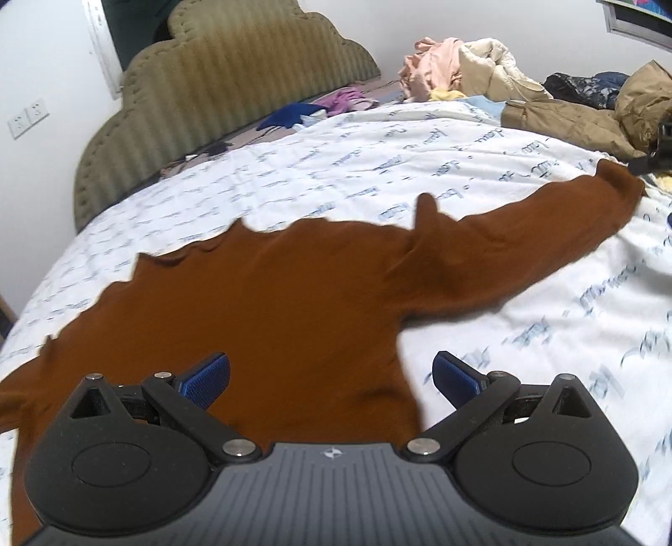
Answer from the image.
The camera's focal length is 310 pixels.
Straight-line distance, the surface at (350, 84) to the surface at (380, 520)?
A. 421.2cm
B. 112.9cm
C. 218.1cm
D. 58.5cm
C

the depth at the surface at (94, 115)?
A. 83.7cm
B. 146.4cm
A

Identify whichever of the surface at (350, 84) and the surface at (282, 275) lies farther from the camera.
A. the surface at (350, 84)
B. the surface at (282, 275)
A

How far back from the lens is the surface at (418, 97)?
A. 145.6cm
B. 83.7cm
B

